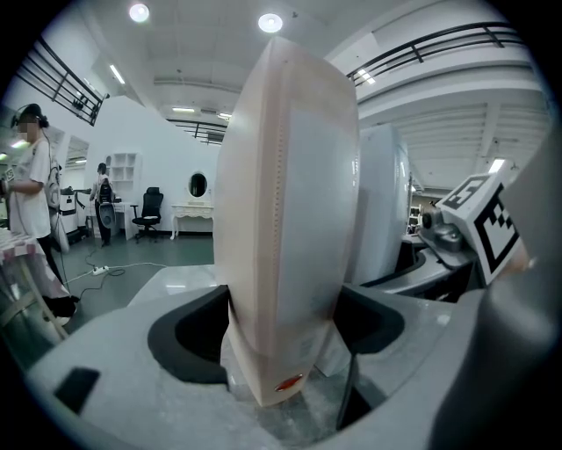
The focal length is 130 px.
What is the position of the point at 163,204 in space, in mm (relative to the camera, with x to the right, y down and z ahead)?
(-2657, -365, 2450)

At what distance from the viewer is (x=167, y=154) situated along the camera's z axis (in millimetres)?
2324

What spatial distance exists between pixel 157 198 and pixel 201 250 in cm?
165.0

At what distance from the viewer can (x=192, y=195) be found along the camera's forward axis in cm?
276.3

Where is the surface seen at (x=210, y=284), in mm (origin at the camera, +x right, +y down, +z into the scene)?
(-195, 180, 326)

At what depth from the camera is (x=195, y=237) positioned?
2.722 metres

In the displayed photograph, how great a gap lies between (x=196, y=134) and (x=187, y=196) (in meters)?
2.786

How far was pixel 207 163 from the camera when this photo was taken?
112.52 inches

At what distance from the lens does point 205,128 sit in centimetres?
377.6

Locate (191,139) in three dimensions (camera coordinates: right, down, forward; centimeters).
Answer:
(-212.8, -196.0, 255.9)

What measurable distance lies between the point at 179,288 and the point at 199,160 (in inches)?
133.76

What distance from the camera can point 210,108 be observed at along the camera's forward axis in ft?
17.220

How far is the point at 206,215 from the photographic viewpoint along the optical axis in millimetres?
2675

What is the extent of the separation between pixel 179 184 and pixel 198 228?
3.697 feet

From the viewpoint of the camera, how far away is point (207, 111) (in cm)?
526.6

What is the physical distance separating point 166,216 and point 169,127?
216.1 cm

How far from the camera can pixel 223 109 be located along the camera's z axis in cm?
545.7
